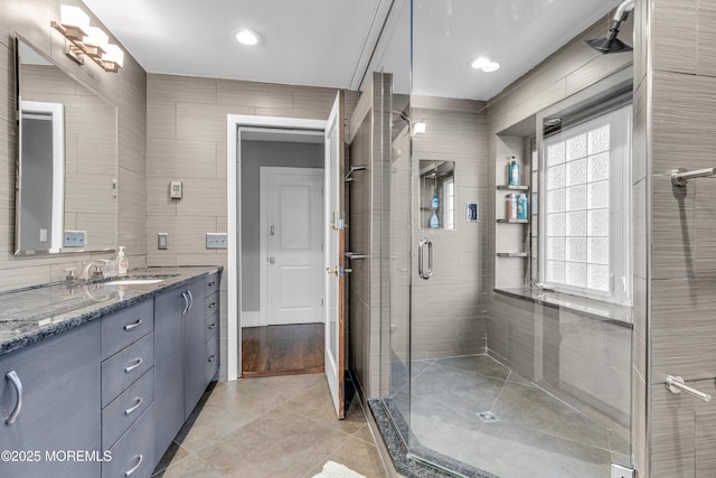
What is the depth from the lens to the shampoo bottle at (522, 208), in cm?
151.5
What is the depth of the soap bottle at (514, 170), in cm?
153.5
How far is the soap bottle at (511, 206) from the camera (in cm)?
154.5
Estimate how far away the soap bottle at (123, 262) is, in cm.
214.5
